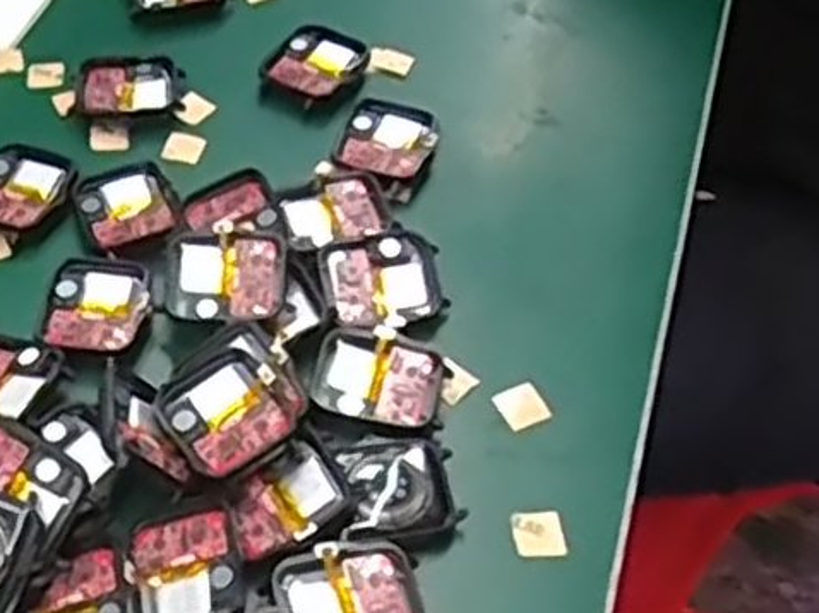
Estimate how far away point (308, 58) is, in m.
0.495
